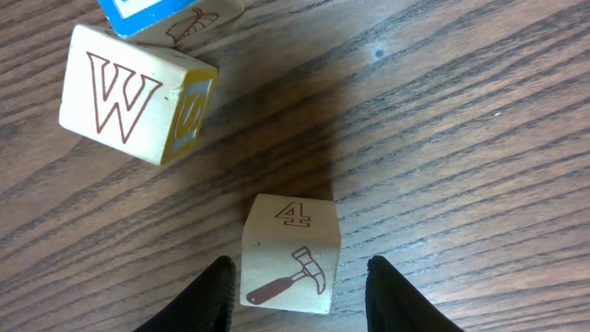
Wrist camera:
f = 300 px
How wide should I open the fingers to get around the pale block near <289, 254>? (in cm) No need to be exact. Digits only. 3
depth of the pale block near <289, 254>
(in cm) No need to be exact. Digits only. 9
